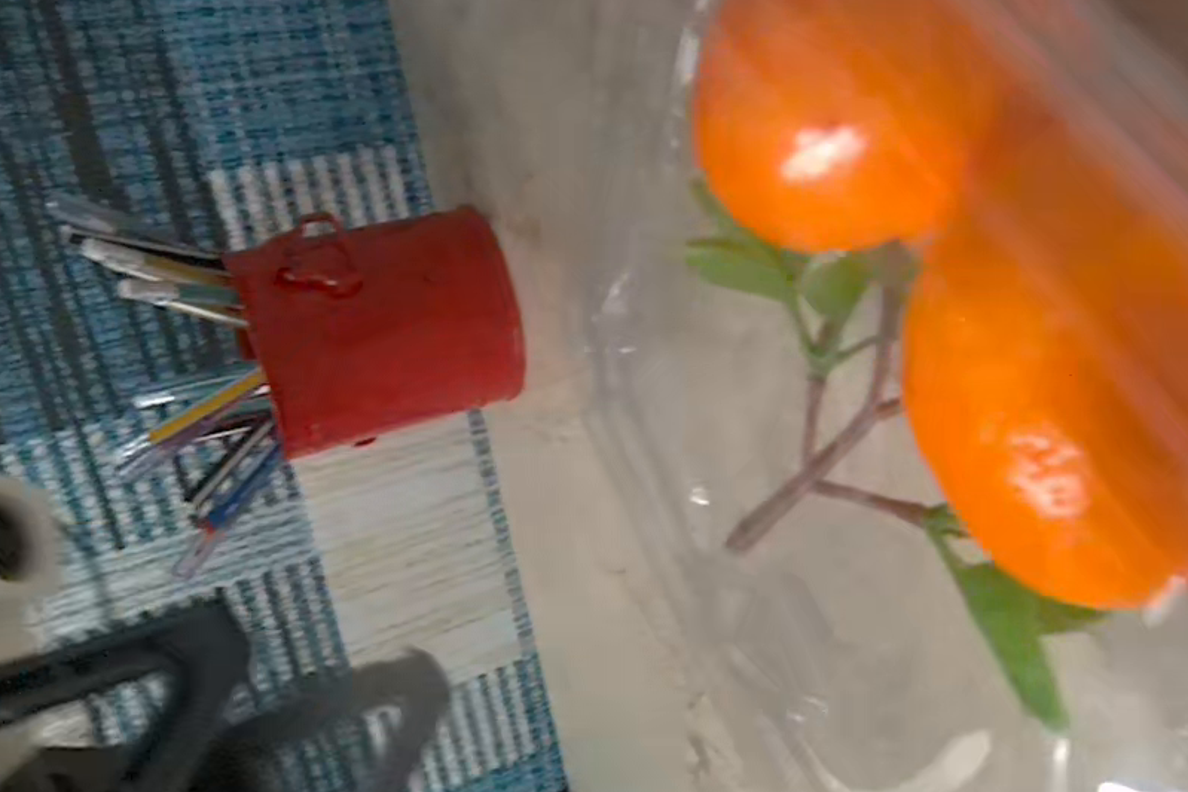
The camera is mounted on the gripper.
Q1. Would the fruit at pixel (846, 75) have to move rightward in the picture to reach its centre? Format: JSON
A1. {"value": "no"}

Q2. If you covered the half of the photo that does show the red bucket at pixel (381, 341), which half would stay visible, left or right? Format: JSON
A2. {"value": "right"}

